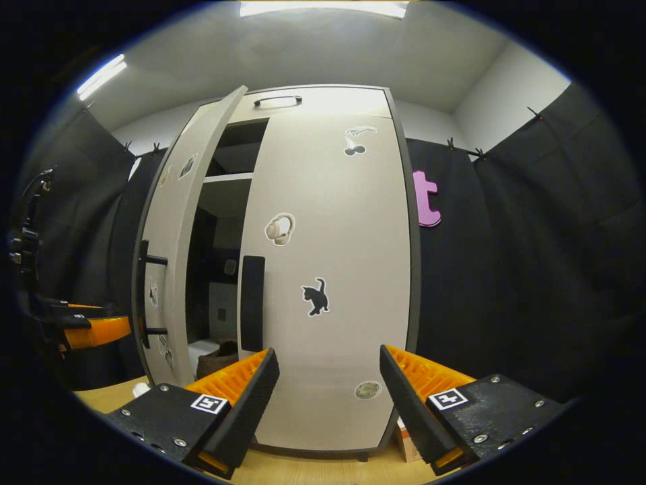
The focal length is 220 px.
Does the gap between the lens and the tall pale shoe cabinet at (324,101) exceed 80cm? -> no
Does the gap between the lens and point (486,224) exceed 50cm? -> yes
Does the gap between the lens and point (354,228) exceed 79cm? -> no
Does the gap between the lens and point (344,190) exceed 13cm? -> yes
